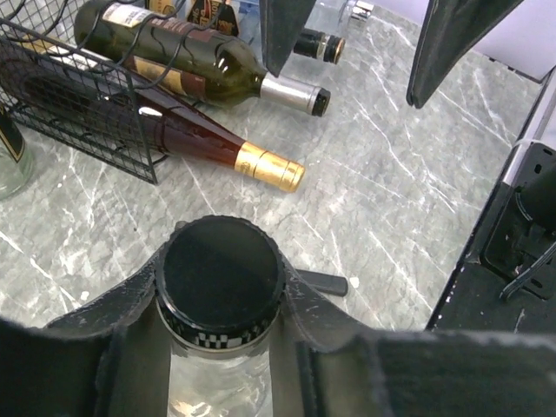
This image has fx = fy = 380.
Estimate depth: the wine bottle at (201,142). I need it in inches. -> 13.7 in, roughly.
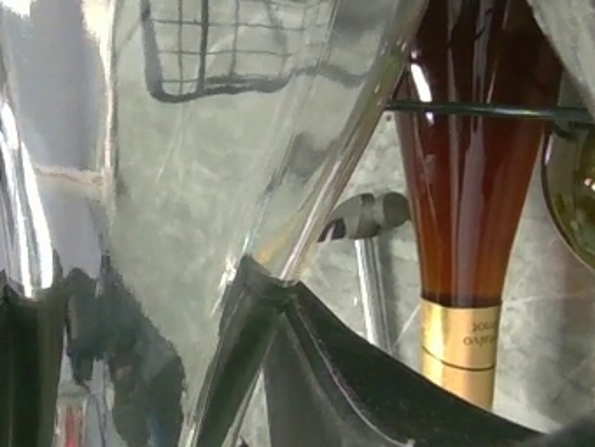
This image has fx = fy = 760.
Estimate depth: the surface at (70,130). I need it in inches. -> 4.2 in, roughly.
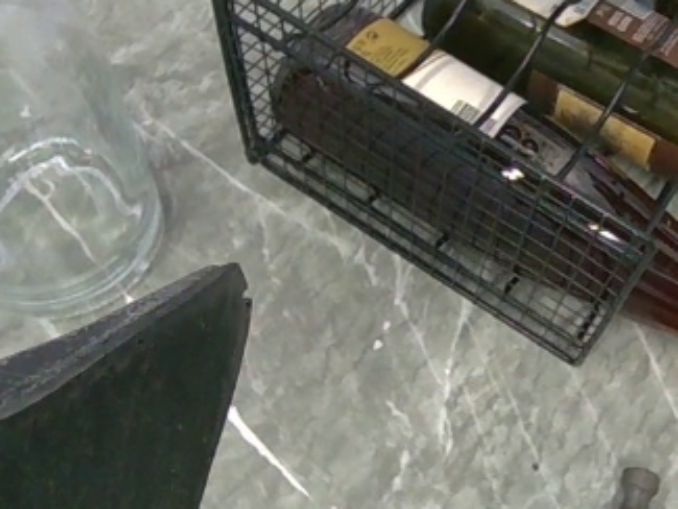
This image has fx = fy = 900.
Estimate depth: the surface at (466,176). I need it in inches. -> 15.9 in, roughly.
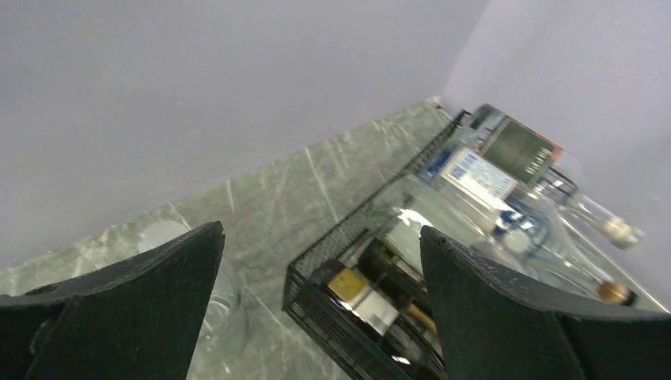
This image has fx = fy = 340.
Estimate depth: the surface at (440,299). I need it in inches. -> 4.8 in, roughly.
